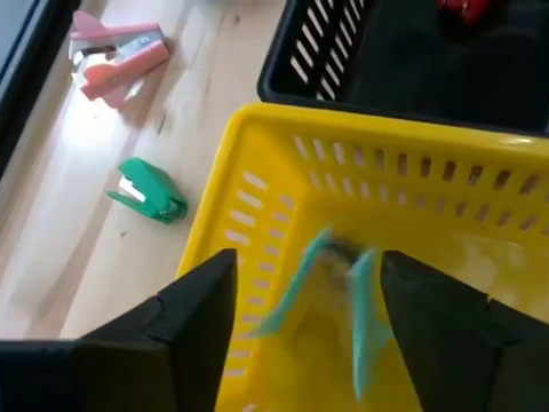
Quick one: depth of the teal staple remover @ x=363, y=314, in m? Close to 0.14m.
Is it pixel x=187, y=313 or the yellow bin @ x=508, y=218 that's farther from the camera? I'd go with the yellow bin @ x=508, y=218.
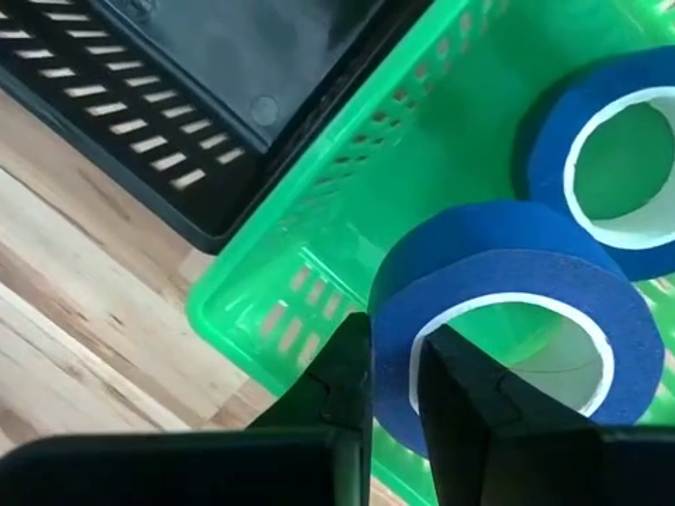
Quick one: depth of the blue tape roll @ x=513, y=316, in m? Close to 0.16m.
Is it pixel x=665, y=217 or pixel x=194, y=42 that's farther from the camera? I'd go with pixel x=194, y=42.
